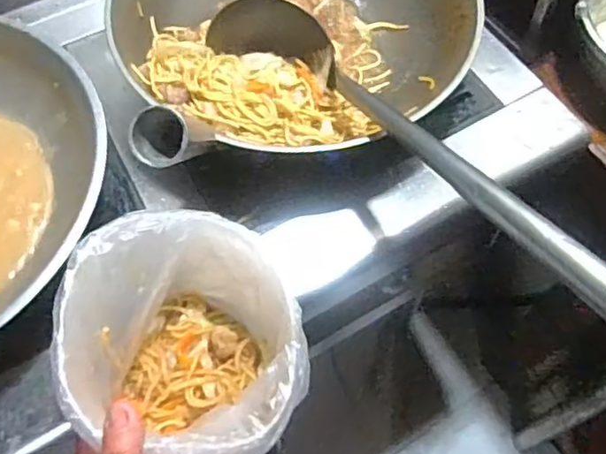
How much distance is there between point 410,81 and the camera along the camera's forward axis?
1.862 feet

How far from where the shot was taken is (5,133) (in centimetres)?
55.2

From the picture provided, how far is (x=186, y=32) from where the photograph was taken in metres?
0.602

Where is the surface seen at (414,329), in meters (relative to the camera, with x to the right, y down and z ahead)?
(0.232, 0.205, 1.340)

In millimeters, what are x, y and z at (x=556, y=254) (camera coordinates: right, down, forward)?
(142, 14, 354)

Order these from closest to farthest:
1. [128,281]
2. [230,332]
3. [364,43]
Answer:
[128,281] → [230,332] → [364,43]

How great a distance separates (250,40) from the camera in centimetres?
53.1

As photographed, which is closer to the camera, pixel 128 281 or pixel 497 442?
pixel 128 281

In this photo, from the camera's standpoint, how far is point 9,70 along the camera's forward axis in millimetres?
552

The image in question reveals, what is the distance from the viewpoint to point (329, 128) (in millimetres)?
515

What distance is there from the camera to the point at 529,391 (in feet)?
4.184

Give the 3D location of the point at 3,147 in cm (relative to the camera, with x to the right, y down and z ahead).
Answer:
(-26.8, -7.3, 54.5)

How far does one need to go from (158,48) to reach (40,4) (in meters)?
0.209

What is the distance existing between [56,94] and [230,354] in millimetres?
284

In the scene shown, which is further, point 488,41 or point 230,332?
point 488,41

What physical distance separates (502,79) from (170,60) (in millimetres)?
335

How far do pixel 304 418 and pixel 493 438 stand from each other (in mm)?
370

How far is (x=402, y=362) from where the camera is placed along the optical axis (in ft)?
4.321

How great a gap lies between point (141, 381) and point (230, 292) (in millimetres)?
86

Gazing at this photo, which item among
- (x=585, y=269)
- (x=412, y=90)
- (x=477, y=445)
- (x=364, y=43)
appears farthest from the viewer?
(x=477, y=445)

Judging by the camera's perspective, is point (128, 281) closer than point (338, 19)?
Yes

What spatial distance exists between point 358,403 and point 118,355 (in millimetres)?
914

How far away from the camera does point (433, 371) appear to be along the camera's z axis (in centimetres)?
132.3
